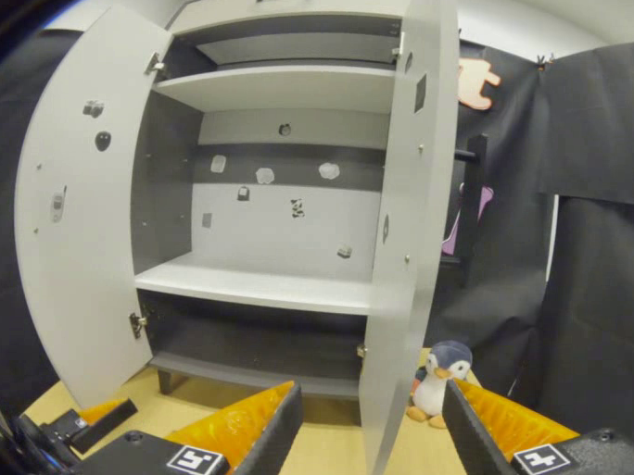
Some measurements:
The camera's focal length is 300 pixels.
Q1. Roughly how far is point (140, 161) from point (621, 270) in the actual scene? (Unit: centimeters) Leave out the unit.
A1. 122.1

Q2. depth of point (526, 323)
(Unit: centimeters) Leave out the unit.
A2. 93.6

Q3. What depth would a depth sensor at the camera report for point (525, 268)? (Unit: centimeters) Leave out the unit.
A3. 92.2

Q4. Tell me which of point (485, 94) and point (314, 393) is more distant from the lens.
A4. point (485, 94)

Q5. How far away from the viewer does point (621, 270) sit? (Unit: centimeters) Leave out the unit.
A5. 48.8

